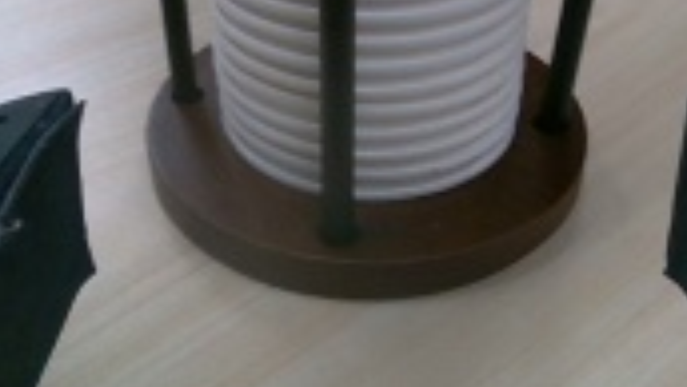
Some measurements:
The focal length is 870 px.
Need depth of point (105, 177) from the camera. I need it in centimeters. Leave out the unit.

21.0

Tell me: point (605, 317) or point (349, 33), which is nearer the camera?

point (349, 33)

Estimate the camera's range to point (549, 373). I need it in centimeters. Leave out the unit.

17.1

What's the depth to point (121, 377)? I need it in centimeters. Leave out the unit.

16.6

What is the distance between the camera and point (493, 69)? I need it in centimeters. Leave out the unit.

18.1

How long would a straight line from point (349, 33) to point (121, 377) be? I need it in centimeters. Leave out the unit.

7.7

